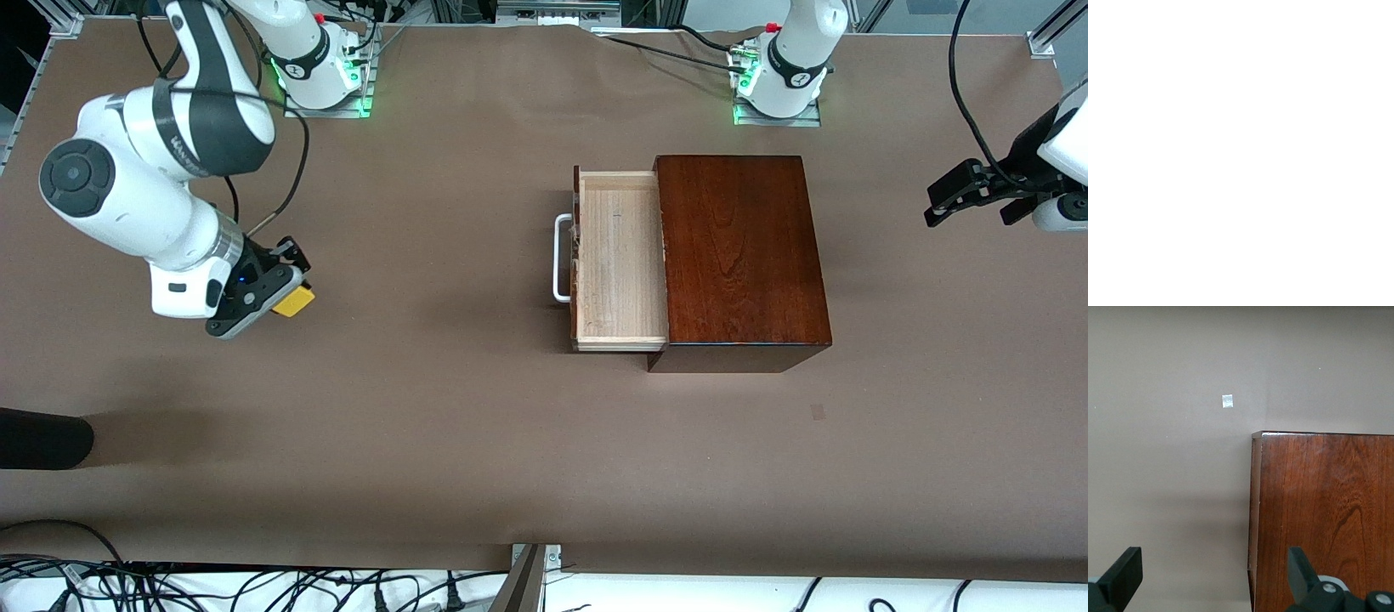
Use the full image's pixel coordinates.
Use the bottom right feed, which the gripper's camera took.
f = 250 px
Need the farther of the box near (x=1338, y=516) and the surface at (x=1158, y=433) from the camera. The surface at (x=1158, y=433).
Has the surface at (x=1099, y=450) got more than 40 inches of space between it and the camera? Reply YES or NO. NO.
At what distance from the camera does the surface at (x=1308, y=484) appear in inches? 15.5 inches.
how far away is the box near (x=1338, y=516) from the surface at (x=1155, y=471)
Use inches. 16.2 inches.
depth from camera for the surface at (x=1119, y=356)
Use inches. 22.2 inches.
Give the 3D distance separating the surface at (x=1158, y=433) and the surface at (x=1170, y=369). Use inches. 6.0 inches.
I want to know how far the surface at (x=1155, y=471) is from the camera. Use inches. 23.1 inches.
